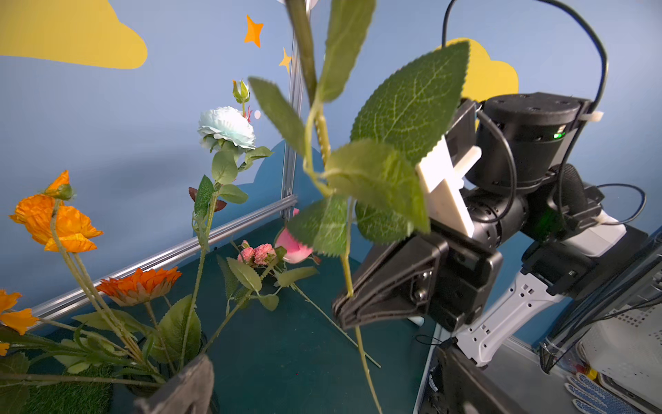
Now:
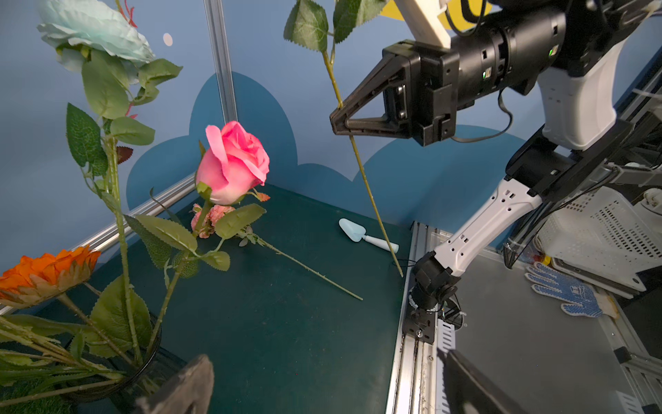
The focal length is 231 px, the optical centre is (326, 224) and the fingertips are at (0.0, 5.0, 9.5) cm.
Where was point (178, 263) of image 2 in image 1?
[239, 297]
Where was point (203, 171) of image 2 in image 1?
[284, 240]
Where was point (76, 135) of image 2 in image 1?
[200, 194]
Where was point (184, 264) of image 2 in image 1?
[245, 299]
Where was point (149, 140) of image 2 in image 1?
[242, 201]
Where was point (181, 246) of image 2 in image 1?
[249, 285]
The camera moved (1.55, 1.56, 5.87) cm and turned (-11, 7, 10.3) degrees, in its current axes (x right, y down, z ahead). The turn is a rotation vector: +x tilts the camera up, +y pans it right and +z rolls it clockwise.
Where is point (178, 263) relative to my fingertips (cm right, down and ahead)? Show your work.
Match in image 1: (239, 297)
Lens distortion: small
With the camera's turn undone = (239, 297) rotated by (11, -7, -10.3) degrees = (221, 270)
Shift in x = 221 - 178 = 43 px
Pixels from centre = 221 - 326 = -105 px
Depth = (focal length · move right - pixels from centre · move ahead) / shift = (231 · 1.55 - (-105) · 5.87) / 43 = (358.05 - (-616.35)) / 43 = 974.4 / 43 = 22.7 cm
Right of the camera ≈ -14.5 cm
Down from the camera ≈ 3.6 cm
From the fingertips = (right, down, depth) - fingertips = (-14.5, 3.6, 22.7) - (0.0, 5.0, 9.5) = (-14.5, -1.4, 13.2) cm
If I closed now, would that point be between the fingertips? no
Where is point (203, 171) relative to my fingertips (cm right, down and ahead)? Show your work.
Match in image 1: (284, 240)
Lens distortion: small
With the camera's turn undone = (284, 240) rotated by (11, -7, -10.3) degrees = (254, 206)
Shift in x = 254 - 203 = 51 px
Pixels from centre = 254 - 326 = -72 px
Depth = (focal length · move right - pixels from centre · move ahead) / shift = (231 · 1.55 - (-72) · 5.87) / 51 = (358.05 - (-422.64)) / 51 = 780.69 / 51 = 15.3 cm
Right of the camera ≈ -8.1 cm
Down from the camera ≈ -3.2 cm
From the fingertips = (right, down, depth) - fingertips = (-8.1, -3.2, 15.3) - (0.0, 5.0, 9.5) = (-8.1, -8.2, 5.8) cm
If I closed now, would that point be between the fingertips? no
